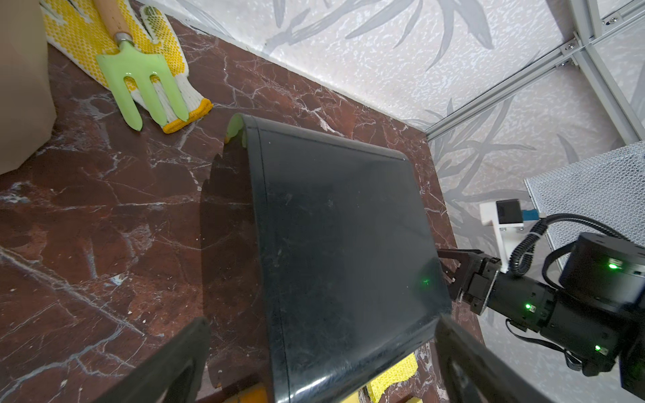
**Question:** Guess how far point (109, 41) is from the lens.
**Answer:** 27.7 centimeters

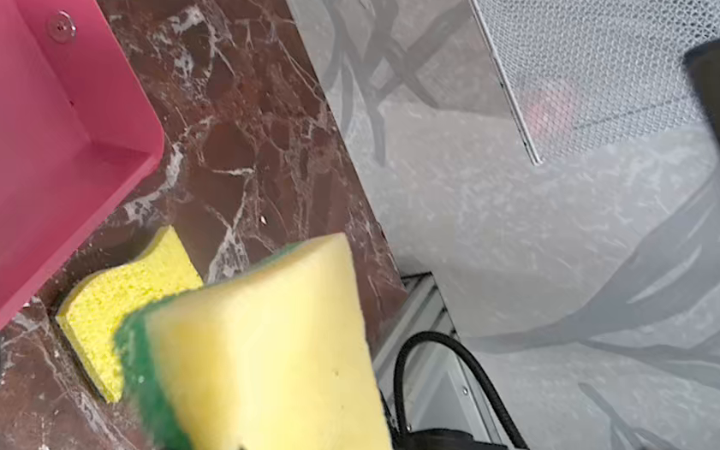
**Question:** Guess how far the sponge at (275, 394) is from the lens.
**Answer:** 10.6 centimeters

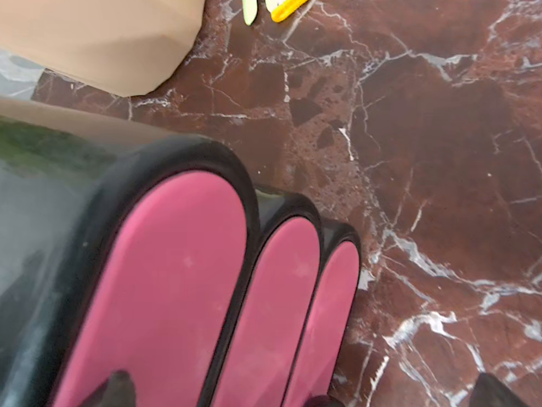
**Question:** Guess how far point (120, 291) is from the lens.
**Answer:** 9.3 centimeters

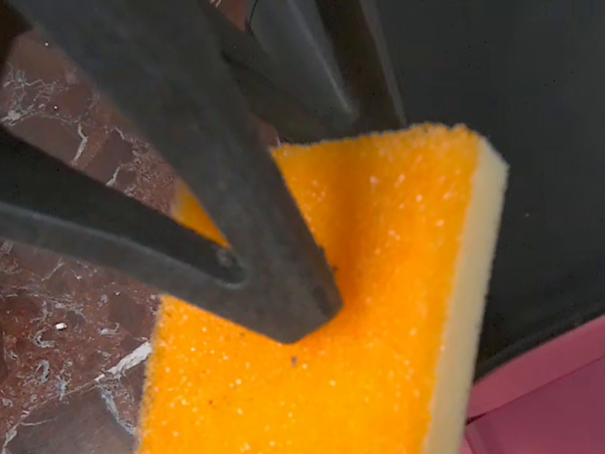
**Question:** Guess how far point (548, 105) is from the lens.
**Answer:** 19.4 centimeters

